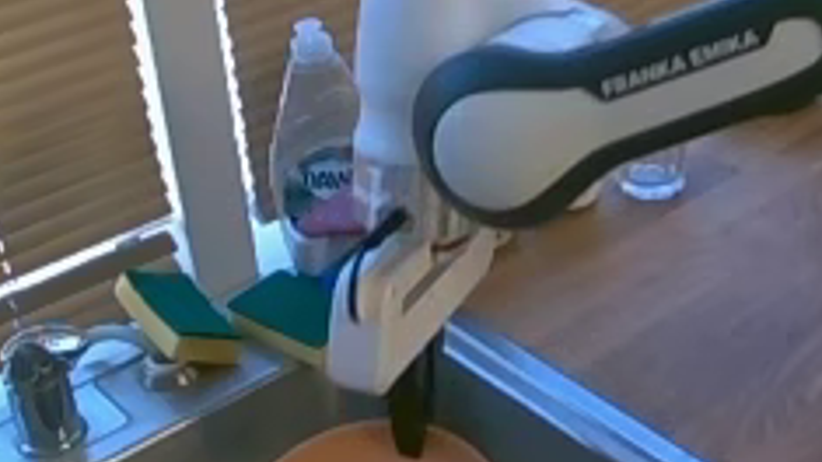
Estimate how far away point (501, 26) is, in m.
0.829
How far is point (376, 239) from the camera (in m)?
0.828
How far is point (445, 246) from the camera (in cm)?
88.5
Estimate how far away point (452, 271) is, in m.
0.930
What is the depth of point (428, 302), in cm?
89.4
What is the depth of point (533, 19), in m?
0.824
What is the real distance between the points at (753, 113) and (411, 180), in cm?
23.4
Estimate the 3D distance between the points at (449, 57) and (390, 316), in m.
0.157
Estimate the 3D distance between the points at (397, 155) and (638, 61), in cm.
19.7
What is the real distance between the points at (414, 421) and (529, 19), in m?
0.295
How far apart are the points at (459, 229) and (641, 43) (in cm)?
21.3
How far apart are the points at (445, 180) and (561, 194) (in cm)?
6.3
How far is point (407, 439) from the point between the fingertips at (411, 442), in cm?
1.1
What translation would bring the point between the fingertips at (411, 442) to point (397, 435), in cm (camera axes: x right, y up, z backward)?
-0.9, 0.6, 0.9
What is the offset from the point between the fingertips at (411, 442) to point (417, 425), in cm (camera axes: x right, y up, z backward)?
0.7, 1.6, 2.0
